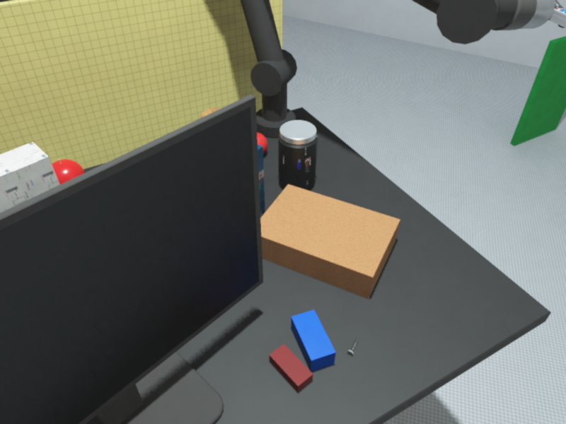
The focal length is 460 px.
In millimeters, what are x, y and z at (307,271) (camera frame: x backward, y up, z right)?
(-828, -106, 44)

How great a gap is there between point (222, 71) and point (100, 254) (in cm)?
91.8

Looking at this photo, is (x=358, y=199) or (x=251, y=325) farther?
(x=358, y=199)

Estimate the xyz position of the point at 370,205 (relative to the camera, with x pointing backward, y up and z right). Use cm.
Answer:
(-98.3, 1.4, 18.6)

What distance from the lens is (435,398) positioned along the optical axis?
1495mm

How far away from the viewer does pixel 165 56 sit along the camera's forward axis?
1161 mm

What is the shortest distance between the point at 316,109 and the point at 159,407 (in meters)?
2.476

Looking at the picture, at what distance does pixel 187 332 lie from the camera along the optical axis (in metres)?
0.628

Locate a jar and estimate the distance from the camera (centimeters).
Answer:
(297,154), 94.0 centimeters

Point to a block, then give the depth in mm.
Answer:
[313,340], 698 mm

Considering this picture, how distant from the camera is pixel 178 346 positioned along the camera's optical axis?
62.9 centimetres

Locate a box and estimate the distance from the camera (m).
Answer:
(327, 239), 0.824 m

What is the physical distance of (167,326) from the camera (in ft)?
1.925

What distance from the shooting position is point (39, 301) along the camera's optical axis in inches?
16.64

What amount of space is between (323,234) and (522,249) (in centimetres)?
151.3

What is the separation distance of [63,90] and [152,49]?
9.08 inches

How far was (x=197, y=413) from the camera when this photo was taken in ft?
2.093

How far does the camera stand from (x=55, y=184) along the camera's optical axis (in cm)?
68.7

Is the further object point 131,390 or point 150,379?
point 150,379

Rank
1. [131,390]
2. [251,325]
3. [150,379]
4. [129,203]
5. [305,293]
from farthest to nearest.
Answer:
[305,293]
[251,325]
[150,379]
[131,390]
[129,203]
